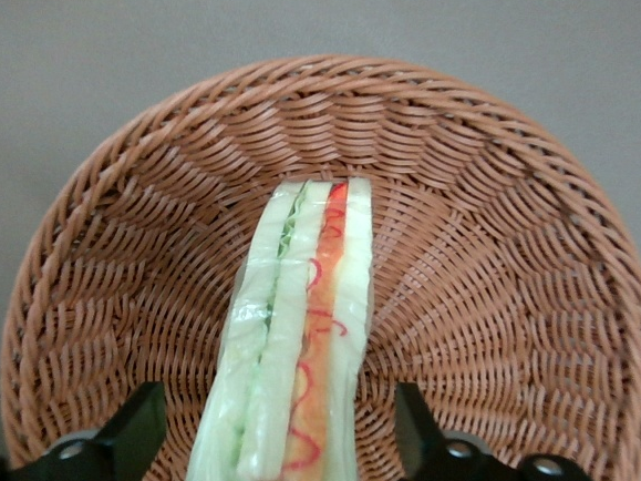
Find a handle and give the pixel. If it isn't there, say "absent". absent
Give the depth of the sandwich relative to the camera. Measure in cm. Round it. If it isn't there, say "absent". 14 cm
